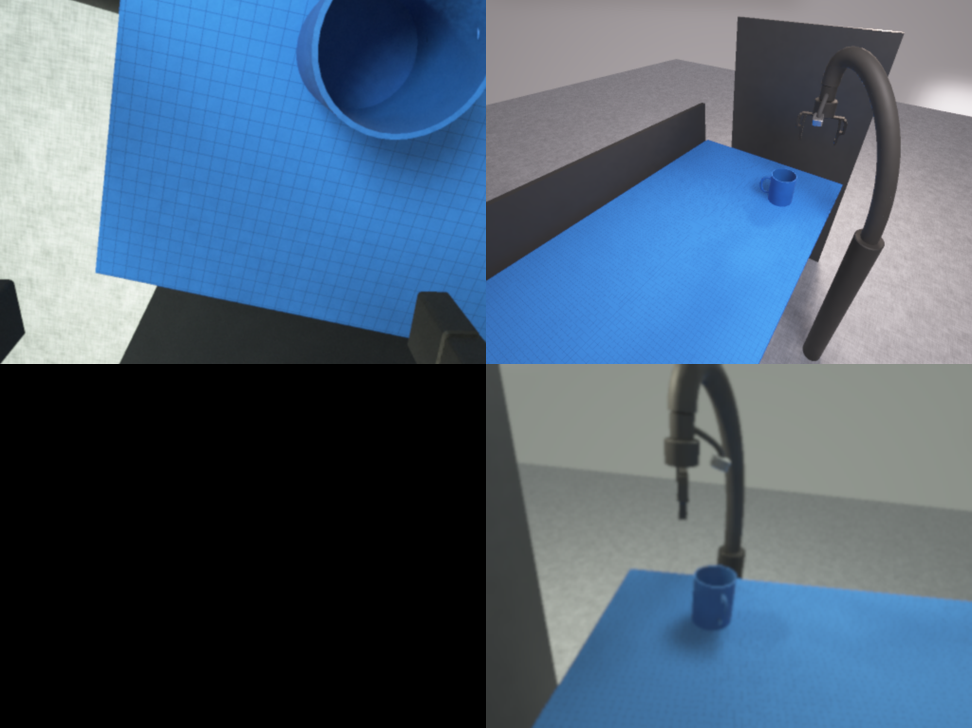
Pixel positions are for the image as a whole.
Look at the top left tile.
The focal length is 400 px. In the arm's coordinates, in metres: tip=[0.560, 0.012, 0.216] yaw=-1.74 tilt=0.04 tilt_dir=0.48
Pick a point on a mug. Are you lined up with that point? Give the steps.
Mug: at (405, 46)
Where the gripper would land: (249, 143)
Error right in the image: about 0.113 m
Error up in the image: about 0.076 m
Image right, in the arm's axes = (cos(yaw), sin(yaw)) = (cos(-1.74), sin(-1.74)) = (-0.168, -0.986)
Image up, in the arm's axes = (-sin(yaw), cos(yaw)) = (0.986, -0.168)
Move = error right * image right + error up * image up = 0.113 * (-0.168, -0.986) + 0.076 * (0.986, -0.168) = (0.056, -0.124) m
New position = tip + move = (0.560, 0.012) + (0.056, -0.124) = (0.616, -0.112) m
Distance to move = sqrt(0.056^2 + (-0.124)^2) = 0.136 m
Lined up (within 0.02 m)? 0.136 >= 0.02, so no
